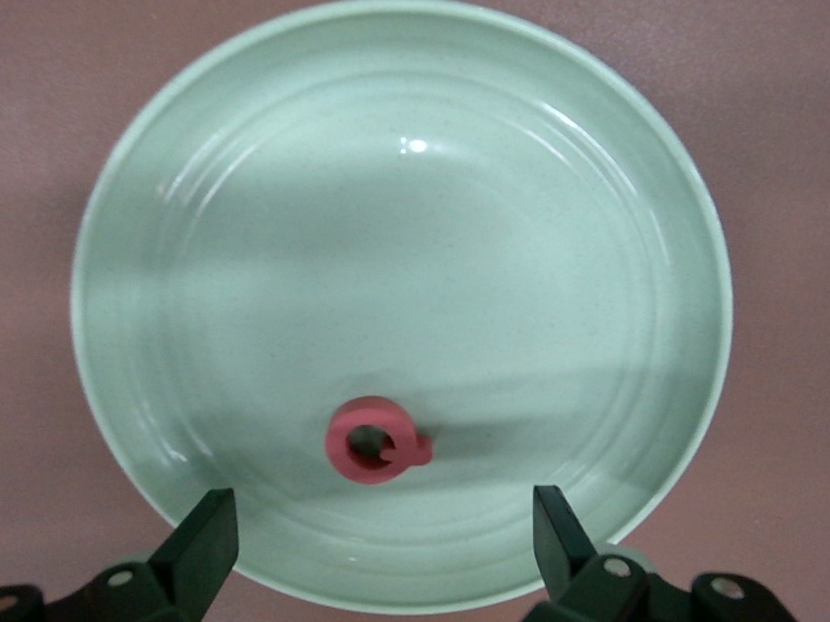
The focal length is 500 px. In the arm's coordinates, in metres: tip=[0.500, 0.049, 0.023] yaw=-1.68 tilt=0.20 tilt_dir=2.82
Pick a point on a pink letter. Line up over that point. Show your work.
Pink letter: pixel (376, 442)
Going straight down, the gripper lands at: (389, 466)
Gap right in the picture: about -0.005 m
Gap up in the picture: about 0.007 m
Picture right, in the arm's axes = (cos(yaw), sin(yaw)) = (cos(-1.68), sin(-1.68)) = (-0.109, -0.994)
Picture up, in the arm's axes = (-sin(yaw), cos(yaw)) = (0.994, -0.109)
Move = gap right * picture right + gap up * picture up = -0.005 * (-0.109, -0.994) + 0.007 * (0.994, -0.109) = (0.008, 0.004) m
Target = tip + move = (0.500, 0.049) + (0.008, 0.004) = (0.508, 0.053) m
Length of the move = sqrt(0.008^2 + 0.004^2) = 0.009 m
Already lined up (within 0.02 m)? 0.009 < 0.02, so yes
